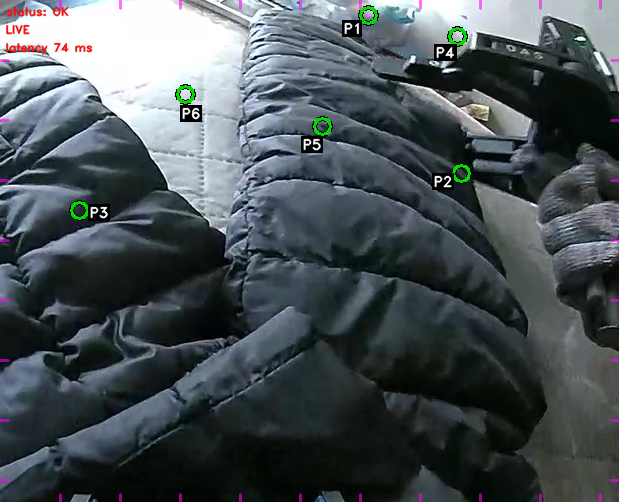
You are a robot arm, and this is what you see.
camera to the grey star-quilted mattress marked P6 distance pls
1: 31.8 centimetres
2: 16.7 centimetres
1
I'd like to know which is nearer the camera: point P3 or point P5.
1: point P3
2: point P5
1
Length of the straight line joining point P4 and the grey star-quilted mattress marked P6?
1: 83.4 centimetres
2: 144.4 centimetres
2
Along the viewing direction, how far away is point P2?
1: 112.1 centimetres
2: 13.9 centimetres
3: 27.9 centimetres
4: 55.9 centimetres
3
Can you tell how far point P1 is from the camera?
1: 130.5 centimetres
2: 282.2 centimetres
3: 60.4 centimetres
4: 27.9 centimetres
1
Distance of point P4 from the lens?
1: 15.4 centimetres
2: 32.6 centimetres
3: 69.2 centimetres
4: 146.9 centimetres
4
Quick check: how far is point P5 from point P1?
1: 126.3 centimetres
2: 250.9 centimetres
1
